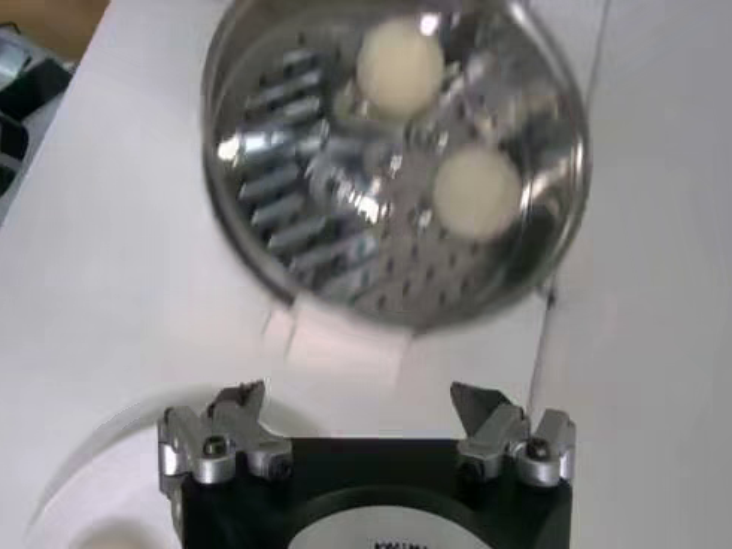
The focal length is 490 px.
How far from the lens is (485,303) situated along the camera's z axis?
0.347 metres

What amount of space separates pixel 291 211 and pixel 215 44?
0.130 metres

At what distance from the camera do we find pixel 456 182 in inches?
15.88

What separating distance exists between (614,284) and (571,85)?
1.087 feet

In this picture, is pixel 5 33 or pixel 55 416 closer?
pixel 55 416

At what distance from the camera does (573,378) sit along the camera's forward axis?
0.595 m

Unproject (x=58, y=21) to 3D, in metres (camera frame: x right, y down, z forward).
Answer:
(-0.786, -0.646, 1.194)

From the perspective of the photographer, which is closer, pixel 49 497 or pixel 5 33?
pixel 49 497

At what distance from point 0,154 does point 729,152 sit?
1.242 meters

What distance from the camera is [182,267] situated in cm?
49.4

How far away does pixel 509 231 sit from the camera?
0.414 metres

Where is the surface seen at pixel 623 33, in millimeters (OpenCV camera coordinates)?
(359, -336, 701)

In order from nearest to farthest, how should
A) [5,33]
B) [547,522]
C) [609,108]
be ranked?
[547,522] < [609,108] < [5,33]

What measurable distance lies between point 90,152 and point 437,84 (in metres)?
0.355

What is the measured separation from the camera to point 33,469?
42.7cm

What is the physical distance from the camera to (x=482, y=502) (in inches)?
5.41

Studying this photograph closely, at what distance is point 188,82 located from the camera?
1.734 ft

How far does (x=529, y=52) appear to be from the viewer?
0.405m

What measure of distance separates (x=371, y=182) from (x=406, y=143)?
0.159ft

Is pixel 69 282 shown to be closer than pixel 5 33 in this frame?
Yes

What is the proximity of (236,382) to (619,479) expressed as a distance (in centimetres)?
45.9

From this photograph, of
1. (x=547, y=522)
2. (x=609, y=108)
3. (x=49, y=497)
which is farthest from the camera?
(x=609, y=108)

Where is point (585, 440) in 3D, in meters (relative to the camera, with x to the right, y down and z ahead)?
(0.255, 0.195, 0.584)
